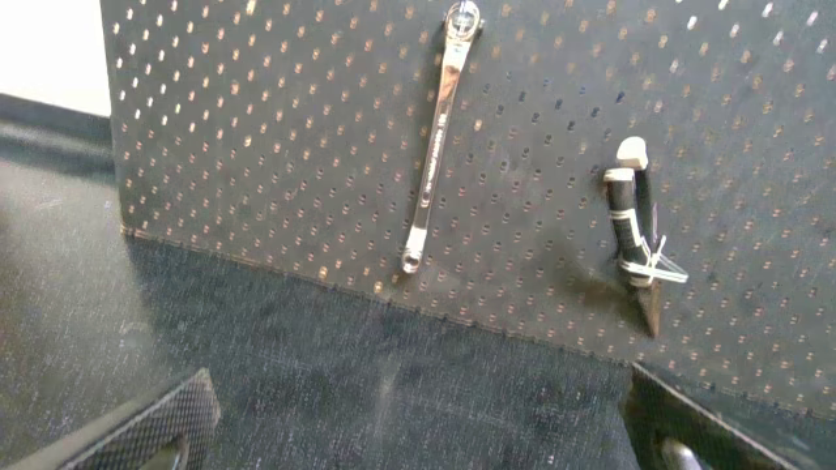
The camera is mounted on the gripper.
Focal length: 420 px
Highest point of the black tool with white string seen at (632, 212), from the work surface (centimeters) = 17.8
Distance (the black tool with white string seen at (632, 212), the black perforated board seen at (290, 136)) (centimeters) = 25.8
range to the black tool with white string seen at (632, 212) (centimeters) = 26.3
